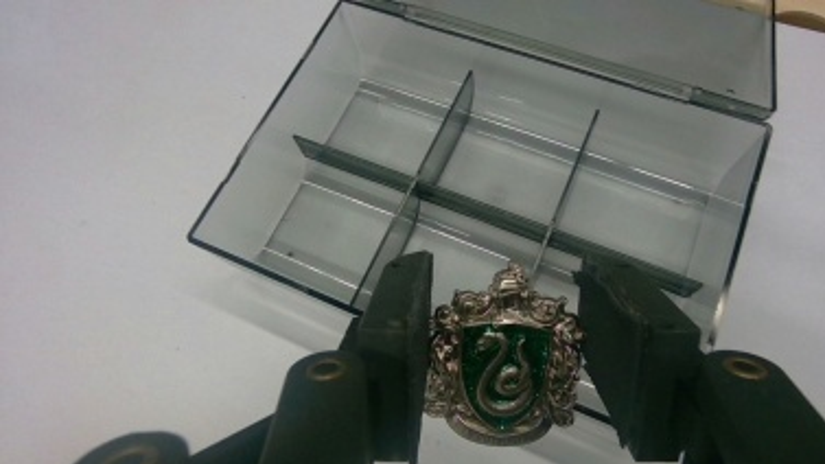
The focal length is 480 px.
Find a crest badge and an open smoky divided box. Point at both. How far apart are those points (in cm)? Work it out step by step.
Crest badge: at (502, 355), depth ≈ 8.5 cm
Open smoky divided box: at (329, 165), depth ≈ 22.0 cm
Gap in the image plane ≈ 9.2 cm
Depth gap = 22.0 - 8.5 = 13.5 cm
Straight-line distance = √(gap in the image plane² + depth gap²) = √(9.2² + 13.5²) = 16.3 cm
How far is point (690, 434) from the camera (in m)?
0.070
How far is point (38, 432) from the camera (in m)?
0.199
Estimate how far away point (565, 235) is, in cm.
19.4
